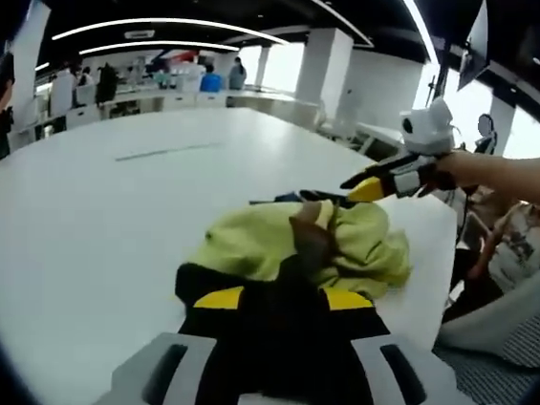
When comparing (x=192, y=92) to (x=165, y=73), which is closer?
(x=192, y=92)

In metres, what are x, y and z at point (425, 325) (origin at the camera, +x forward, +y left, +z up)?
(0.140, -0.166, -0.134)

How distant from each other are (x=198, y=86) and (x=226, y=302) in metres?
2.538

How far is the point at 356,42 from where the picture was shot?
11.530ft

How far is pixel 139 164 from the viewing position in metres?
0.338

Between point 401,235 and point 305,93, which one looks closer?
point 401,235

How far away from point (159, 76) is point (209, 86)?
138.34 inches

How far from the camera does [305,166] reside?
453 millimetres

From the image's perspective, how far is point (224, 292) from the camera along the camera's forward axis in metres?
0.100

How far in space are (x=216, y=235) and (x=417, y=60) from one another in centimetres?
535.1

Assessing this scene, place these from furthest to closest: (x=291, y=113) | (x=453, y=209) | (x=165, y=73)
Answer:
(x=165, y=73) → (x=291, y=113) → (x=453, y=209)

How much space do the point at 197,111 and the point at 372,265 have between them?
972mm

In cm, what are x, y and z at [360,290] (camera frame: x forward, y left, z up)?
(16.7, -8.6, -8.5)

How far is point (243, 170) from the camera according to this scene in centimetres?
37.8

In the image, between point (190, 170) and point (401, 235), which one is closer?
point (401, 235)

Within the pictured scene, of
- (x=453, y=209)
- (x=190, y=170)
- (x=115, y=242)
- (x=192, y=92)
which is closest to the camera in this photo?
(x=115, y=242)

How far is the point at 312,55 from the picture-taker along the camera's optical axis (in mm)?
3582

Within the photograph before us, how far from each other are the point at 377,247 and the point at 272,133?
578mm

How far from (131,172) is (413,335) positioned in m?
0.476

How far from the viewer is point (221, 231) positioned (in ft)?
0.540

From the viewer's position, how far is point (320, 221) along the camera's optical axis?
0.598 feet

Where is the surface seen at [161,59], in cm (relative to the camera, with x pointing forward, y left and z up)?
(416.8, 324.1, 412.3)

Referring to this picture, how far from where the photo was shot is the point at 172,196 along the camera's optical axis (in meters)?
0.272
